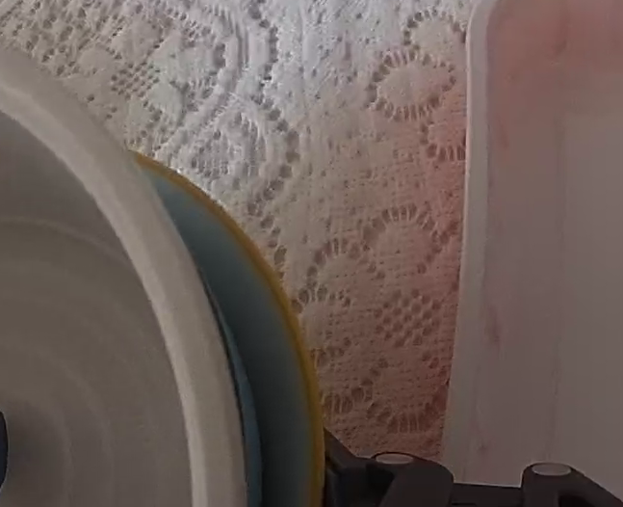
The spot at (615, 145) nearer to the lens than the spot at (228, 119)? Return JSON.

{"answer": true}

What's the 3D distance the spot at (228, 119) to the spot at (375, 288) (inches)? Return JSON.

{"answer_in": 2.9}

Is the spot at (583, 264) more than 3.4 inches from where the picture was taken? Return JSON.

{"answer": true}

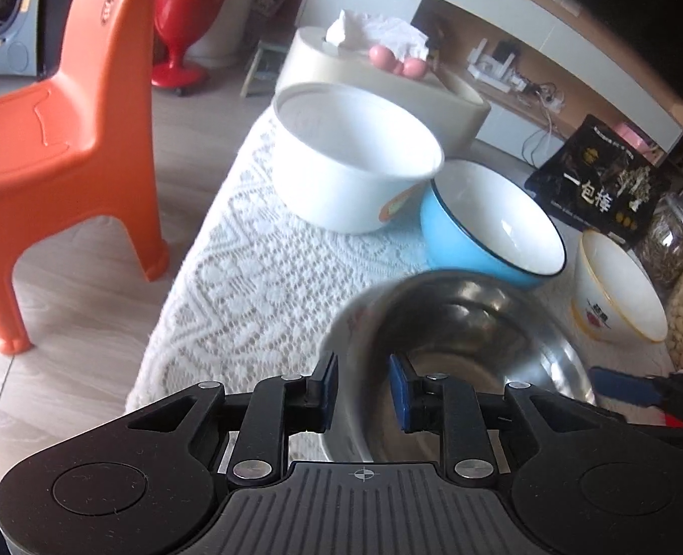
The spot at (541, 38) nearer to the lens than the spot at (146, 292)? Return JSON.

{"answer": false}

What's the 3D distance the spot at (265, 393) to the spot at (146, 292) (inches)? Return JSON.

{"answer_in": 26.1}

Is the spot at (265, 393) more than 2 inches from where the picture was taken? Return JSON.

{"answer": true}

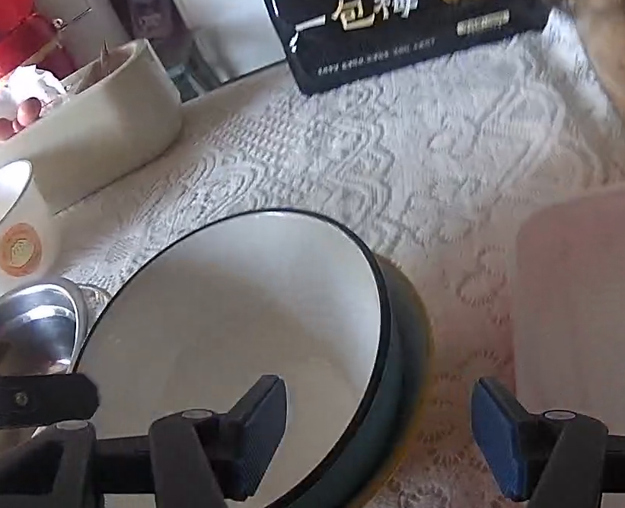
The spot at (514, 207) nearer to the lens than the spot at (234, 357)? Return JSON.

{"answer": false}

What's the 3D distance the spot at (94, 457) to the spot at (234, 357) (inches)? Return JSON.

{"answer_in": 6.1}

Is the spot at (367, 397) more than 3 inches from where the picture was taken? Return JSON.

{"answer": true}

